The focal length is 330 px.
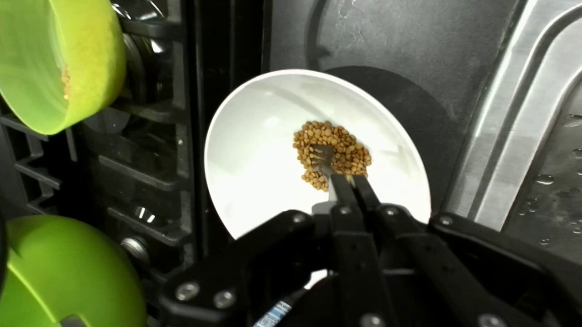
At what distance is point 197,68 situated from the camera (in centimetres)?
24.6

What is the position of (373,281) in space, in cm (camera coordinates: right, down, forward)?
(2.0, 2.9, 8.1)

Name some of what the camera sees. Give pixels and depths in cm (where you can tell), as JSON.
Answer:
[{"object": "metal fork", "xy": [321, 156]}, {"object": "white bowl", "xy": [254, 149], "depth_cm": 28.5}]

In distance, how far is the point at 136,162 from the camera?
0.384 meters

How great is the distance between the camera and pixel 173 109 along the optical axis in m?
0.247

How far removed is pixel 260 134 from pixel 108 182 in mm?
264

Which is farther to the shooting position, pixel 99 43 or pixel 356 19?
pixel 356 19

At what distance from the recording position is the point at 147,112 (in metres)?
0.245

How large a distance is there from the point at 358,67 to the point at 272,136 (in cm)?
9.0

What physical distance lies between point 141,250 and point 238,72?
0.257 m

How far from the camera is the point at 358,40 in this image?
0.849 feet

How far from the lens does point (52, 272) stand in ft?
0.814

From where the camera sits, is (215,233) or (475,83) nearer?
(475,83)

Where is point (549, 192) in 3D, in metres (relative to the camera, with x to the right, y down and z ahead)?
(0.270, 0.031, 0.348)

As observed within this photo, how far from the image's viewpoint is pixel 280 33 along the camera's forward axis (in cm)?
28.7

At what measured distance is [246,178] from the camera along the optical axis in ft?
0.952

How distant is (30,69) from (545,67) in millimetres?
368
